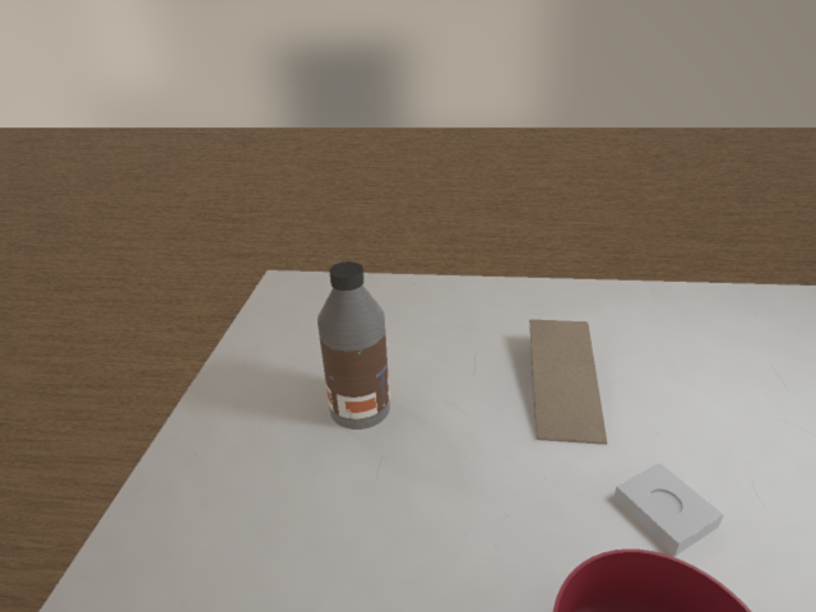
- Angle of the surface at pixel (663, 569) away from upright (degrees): 1 degree
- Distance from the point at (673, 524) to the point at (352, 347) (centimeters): 29.6 centimetres
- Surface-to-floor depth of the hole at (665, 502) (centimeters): 0.3 centimetres
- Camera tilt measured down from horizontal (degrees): 32 degrees
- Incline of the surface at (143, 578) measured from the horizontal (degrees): 0 degrees
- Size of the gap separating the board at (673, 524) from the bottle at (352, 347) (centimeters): 22.2 centimetres
